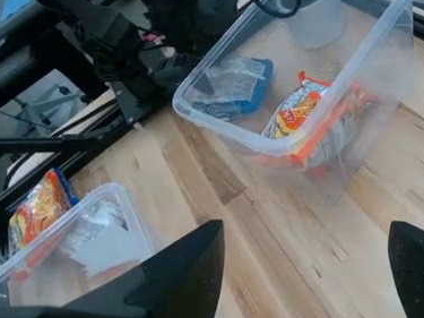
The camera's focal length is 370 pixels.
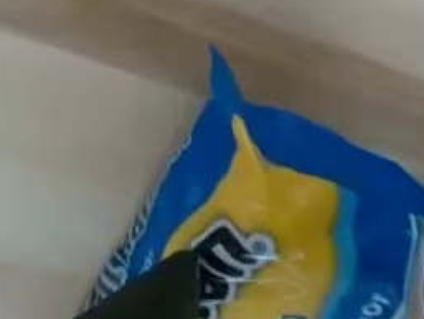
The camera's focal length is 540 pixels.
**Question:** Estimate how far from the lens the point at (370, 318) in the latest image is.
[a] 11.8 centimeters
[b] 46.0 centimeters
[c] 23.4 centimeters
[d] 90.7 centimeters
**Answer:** a

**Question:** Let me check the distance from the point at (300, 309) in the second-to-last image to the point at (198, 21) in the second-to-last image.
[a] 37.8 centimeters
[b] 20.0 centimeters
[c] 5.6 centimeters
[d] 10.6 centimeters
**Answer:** a

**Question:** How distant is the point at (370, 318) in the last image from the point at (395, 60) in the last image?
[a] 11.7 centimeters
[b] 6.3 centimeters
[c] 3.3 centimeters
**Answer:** b

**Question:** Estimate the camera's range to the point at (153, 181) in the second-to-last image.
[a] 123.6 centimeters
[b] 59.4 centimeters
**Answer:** b

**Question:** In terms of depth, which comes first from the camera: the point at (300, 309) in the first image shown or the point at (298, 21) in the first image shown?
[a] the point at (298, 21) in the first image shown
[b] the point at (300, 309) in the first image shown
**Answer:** b

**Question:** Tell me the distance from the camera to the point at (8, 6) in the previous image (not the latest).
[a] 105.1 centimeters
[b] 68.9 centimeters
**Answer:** a

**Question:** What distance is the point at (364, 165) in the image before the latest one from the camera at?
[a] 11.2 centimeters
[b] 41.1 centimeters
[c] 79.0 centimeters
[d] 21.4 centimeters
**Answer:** b

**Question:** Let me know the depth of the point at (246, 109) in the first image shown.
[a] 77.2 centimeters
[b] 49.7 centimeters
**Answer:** b

